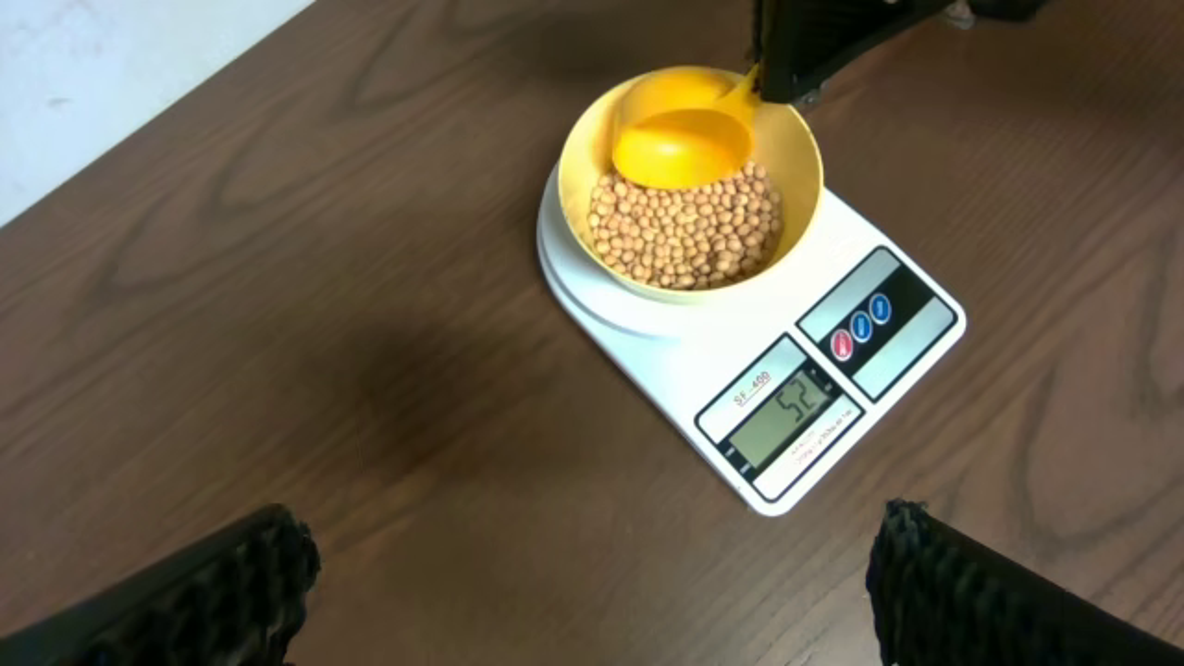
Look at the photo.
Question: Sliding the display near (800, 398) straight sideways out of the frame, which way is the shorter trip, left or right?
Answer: Right

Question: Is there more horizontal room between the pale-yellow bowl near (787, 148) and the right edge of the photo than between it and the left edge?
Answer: No

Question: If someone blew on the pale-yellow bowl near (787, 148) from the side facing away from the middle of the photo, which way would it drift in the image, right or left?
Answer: Left

